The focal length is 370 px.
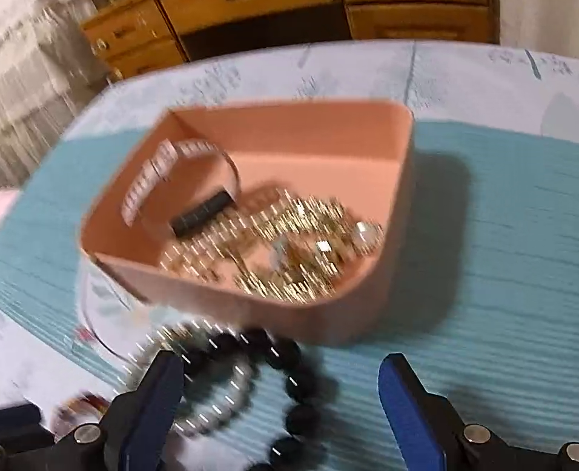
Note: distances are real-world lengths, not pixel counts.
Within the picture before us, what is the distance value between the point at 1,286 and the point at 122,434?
356 mm

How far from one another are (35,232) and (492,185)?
43.4cm

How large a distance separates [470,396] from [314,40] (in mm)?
1100

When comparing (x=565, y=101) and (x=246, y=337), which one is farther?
(x=565, y=101)

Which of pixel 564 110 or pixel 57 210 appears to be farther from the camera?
pixel 57 210

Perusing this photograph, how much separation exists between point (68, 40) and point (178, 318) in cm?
162.0

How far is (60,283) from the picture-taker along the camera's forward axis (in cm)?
27.2

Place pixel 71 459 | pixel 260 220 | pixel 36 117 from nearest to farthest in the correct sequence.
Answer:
pixel 71 459 < pixel 260 220 < pixel 36 117

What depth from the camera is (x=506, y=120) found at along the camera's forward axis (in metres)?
0.258

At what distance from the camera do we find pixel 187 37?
113.6cm

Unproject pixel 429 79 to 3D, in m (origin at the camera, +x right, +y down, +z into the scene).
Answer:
(0.133, -0.150, 0.316)

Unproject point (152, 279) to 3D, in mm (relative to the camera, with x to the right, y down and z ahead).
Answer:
(-73, 23, 190)

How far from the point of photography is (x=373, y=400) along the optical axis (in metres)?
0.158

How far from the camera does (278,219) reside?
0.240 meters

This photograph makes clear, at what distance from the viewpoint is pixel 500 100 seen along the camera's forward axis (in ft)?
0.901

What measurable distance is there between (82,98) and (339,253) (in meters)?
1.624

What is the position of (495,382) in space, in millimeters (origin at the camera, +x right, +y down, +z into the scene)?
(99, 67, 147)

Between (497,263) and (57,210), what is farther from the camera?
(57,210)

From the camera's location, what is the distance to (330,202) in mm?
238

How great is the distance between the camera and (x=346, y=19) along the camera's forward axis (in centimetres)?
92.0

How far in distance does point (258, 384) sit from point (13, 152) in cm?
242.1

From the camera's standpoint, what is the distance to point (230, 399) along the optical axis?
6.78 inches

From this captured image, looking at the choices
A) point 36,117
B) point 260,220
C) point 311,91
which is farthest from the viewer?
point 36,117
